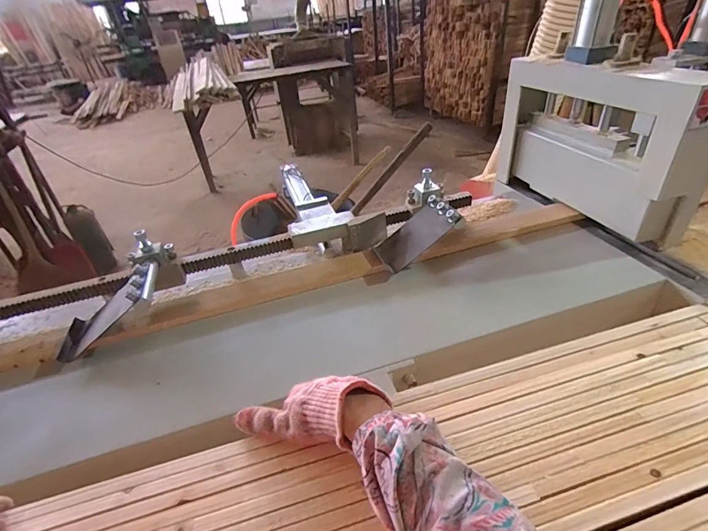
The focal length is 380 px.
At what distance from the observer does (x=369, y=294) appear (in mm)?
646

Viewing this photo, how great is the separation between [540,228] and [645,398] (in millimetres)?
425

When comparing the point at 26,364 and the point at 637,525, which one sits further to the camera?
the point at 26,364

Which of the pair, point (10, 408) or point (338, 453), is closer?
point (338, 453)

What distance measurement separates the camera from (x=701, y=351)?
0.427 meters

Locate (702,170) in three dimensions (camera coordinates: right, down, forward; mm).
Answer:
(529, -144, 584)

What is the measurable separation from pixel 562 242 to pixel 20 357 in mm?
945

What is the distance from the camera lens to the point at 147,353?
1.995ft

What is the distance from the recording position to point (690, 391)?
15.41 inches

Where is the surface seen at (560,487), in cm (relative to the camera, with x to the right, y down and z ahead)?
(17.9, 19.2, 33.3)

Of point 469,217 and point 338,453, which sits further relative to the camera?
point 469,217

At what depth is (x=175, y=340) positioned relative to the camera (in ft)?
2.044

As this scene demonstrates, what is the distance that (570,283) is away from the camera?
643mm

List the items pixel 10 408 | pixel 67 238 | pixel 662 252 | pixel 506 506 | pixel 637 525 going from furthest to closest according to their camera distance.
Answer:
1. pixel 67 238
2. pixel 662 252
3. pixel 10 408
4. pixel 637 525
5. pixel 506 506

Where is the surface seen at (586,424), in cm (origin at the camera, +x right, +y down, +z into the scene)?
(22.7, 15.6, 37.5)

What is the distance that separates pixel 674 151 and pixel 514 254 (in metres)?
0.268

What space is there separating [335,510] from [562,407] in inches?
9.69

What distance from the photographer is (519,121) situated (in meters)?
0.835

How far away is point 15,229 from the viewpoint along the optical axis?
1603 millimetres

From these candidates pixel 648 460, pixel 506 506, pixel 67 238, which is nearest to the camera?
pixel 506 506

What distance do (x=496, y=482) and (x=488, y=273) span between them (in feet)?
1.294

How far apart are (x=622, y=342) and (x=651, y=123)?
36.1 centimetres

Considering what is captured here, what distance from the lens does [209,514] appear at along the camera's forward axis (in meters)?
0.344
